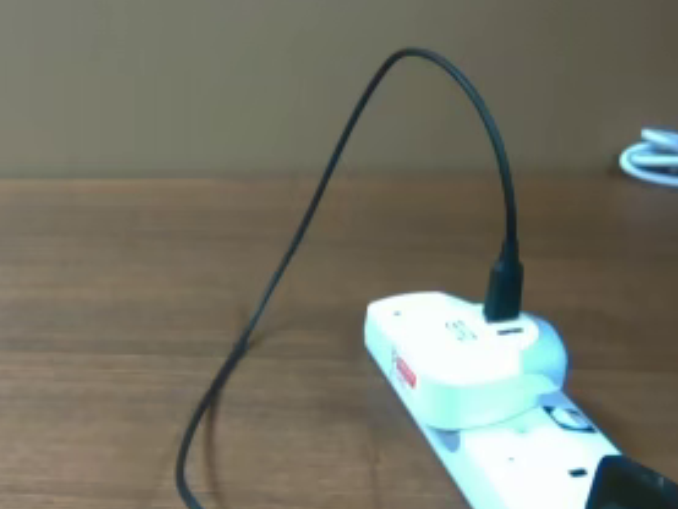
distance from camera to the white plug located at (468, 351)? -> approximately 34.2 centimeters
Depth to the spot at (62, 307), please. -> approximately 44.7 centimeters
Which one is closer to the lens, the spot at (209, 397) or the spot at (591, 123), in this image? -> the spot at (209, 397)
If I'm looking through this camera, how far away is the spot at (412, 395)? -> approximately 36.0 centimeters
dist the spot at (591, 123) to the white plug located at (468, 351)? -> approximately 36.2 centimeters
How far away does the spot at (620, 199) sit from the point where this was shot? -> approximately 61.3 centimeters
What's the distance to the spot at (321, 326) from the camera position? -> approximately 44.7 centimeters
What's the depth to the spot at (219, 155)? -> approximately 61.5 centimeters
